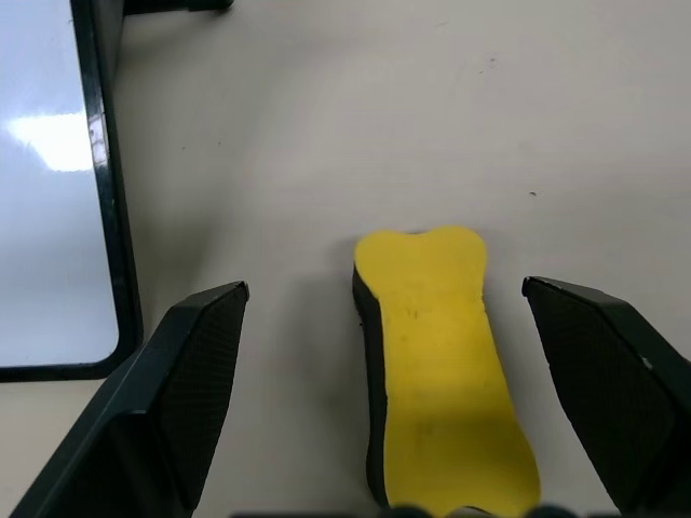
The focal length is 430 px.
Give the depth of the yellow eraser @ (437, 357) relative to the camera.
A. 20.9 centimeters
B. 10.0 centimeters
B.
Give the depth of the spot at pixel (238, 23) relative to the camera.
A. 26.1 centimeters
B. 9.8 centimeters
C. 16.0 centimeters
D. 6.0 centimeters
C.
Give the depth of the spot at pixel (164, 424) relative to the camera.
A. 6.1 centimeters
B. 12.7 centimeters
A.
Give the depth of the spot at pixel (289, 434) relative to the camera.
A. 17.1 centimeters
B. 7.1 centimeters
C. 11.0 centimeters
C.
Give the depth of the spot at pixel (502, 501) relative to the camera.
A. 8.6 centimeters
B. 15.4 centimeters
A.
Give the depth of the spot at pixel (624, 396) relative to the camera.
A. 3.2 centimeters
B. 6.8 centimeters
B.
